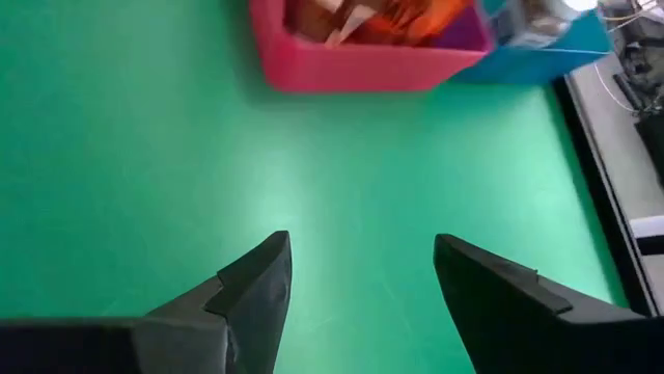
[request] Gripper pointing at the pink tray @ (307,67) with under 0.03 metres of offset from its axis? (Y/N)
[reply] N
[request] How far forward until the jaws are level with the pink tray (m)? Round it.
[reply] 0.15
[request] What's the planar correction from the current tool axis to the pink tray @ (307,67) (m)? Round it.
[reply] 0.03 left / 0.05 up
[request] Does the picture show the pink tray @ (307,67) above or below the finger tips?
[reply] above
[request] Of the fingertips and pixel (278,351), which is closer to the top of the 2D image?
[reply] the fingertips
